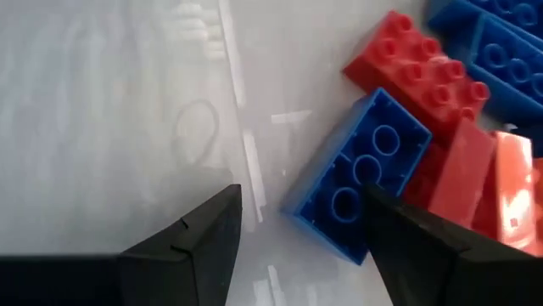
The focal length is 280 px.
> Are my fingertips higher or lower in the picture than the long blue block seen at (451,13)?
lower
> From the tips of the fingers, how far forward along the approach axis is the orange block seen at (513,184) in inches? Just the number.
0.2
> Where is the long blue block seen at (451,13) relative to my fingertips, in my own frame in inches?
right 3.5; up 2.9; forward 2.7
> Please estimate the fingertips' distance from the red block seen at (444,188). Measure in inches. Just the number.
2.2
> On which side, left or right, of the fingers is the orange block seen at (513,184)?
right
